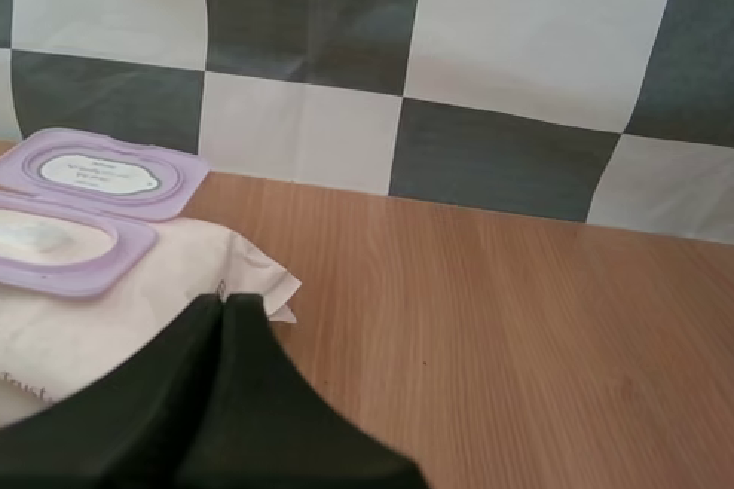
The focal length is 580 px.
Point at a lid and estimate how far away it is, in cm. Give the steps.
Pixel: (97, 173)
Opposite edges: (5, 154), (193, 192)
Apparent span = sqrt((193 - 5)**2 + (192 - 154)**2) = 192 px
Real span ~ 10.9 cm
Depth = focal length * real span / apparent span = 580 * 10.9 / 192 = 32.9 cm
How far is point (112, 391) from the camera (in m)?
0.071
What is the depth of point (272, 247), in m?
0.388
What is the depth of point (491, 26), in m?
0.395
